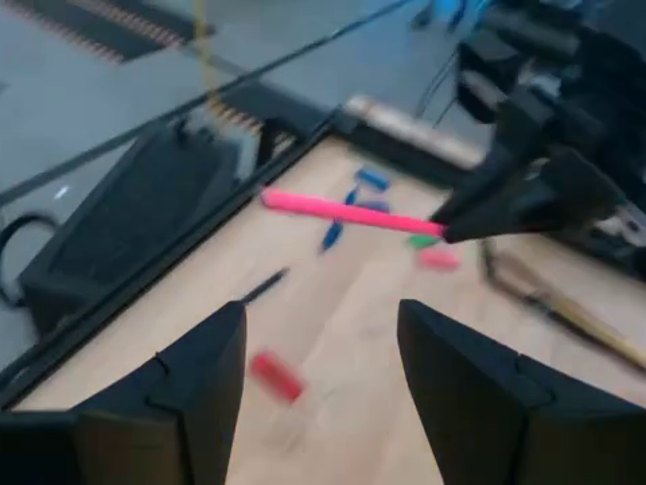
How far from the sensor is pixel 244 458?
0.321 m

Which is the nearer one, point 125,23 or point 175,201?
point 175,201

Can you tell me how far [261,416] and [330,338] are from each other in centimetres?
10.5

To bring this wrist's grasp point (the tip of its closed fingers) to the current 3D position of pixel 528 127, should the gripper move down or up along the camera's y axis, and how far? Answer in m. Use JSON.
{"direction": "up", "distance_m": 0.080}

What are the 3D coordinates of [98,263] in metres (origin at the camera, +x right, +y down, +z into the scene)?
(-0.402, 0.037, 0.745)

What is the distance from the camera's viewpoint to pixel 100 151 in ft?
6.080

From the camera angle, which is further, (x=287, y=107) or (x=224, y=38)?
(x=224, y=38)

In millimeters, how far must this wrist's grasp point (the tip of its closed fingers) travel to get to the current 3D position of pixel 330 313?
338

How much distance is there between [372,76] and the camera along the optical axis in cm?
320.4

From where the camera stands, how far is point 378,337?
1.434 ft

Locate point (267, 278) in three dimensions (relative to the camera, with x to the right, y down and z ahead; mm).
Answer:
(-60, 37, 454)

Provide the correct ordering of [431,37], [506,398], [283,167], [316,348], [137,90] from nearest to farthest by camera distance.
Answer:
[506,398], [316,348], [283,167], [137,90], [431,37]

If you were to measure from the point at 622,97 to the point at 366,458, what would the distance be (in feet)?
0.960

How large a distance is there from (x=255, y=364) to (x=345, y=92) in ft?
8.991

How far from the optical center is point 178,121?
1.133 metres

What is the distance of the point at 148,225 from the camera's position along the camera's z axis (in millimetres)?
840

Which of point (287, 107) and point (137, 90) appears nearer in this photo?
point (137, 90)

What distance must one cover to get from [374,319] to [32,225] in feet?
3.981

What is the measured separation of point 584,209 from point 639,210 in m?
0.023

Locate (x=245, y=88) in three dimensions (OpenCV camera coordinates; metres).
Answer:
(-0.475, -0.936, 2.620)

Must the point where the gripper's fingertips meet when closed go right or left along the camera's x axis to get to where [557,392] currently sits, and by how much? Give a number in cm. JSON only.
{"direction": "right", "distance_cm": 3.3}

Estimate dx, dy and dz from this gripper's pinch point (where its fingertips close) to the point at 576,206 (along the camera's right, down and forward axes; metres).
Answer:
(0.129, -0.038, 0.125)

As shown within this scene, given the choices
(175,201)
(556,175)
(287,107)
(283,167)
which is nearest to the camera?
(556,175)

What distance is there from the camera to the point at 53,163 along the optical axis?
68.01 inches

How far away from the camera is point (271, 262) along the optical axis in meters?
0.473

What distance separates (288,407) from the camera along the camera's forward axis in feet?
1.178

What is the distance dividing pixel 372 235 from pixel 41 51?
2675mm
